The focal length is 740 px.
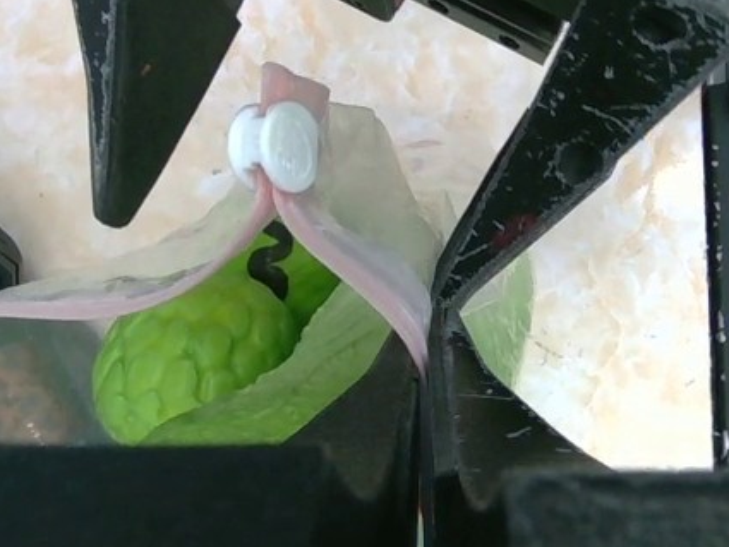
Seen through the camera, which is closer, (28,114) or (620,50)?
(620,50)

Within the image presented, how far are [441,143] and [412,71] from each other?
0.053m

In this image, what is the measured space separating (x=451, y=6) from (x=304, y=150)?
0.232ft

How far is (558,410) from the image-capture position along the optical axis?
421 mm

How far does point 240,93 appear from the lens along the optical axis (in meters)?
0.491

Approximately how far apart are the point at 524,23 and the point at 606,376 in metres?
0.295

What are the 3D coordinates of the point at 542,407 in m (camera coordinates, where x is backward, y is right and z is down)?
(-0.423, 0.103, 0.077)

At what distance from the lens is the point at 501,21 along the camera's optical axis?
170mm

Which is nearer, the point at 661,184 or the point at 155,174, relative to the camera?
the point at 155,174

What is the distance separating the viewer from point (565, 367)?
1.388 feet

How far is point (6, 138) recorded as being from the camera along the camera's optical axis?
1.721 feet

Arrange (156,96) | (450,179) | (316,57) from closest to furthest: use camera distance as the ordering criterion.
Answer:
(156,96) → (450,179) → (316,57)

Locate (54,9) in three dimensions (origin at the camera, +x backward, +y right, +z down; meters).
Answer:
(-0.532, -0.219, -0.187)

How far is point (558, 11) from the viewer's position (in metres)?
0.132

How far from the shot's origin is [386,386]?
0.337ft

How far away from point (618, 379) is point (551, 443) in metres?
0.359

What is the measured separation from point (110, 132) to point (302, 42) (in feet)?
1.116

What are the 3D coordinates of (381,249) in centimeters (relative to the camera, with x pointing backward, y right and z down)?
(-13.0, 0.3, -0.4)

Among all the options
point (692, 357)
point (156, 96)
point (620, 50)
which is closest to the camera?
point (620, 50)

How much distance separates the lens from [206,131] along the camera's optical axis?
19.39 inches

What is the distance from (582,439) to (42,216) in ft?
1.225

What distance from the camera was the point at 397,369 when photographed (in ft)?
0.358
